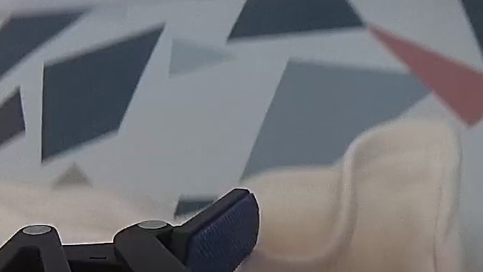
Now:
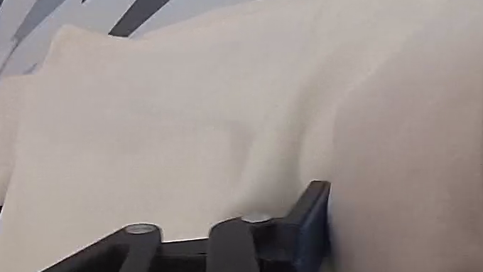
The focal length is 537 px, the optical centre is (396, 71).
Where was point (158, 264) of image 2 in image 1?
on the gripper
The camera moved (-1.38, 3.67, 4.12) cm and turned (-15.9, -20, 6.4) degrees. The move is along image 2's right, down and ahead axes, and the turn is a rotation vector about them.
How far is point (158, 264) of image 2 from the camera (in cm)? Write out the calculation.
Same point in image 1: it moves with the camera, so can't triangulate
Estimated depth ≈ 8.0 cm
